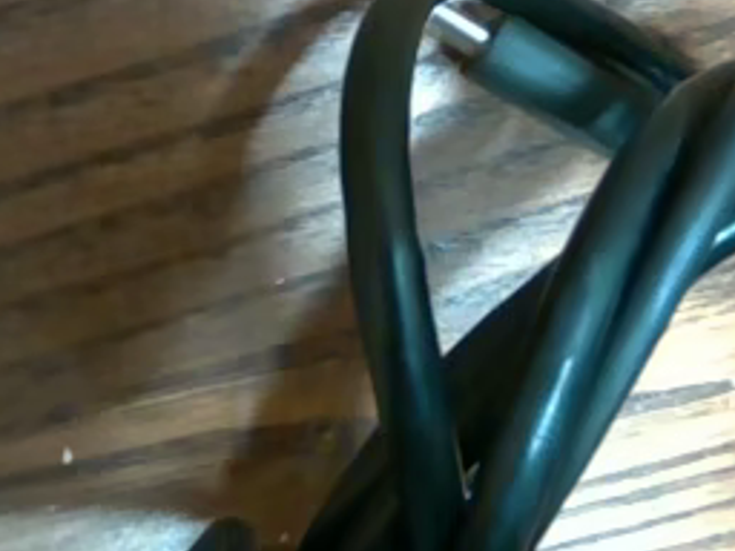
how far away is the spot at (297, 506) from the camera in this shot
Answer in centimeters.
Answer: 10.7 centimeters
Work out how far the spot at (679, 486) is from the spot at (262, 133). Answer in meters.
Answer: 0.069 meters
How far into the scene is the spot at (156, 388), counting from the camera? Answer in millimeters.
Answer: 99 millimeters
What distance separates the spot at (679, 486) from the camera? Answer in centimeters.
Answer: 11.8 centimeters
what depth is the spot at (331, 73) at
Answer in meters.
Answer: 0.093 meters
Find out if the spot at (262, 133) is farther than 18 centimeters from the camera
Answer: No
